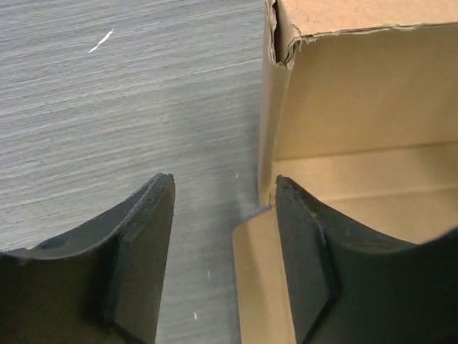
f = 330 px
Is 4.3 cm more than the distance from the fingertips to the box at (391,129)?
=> no
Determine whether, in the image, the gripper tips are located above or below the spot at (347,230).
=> The gripper tips appear above the spot at (347,230) in the image.
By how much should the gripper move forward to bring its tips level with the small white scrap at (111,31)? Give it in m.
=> It's 0.145 m.
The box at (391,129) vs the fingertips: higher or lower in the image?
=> In the image, the box at (391,129) appears higher than the fingertips.
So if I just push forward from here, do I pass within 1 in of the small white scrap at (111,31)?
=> no
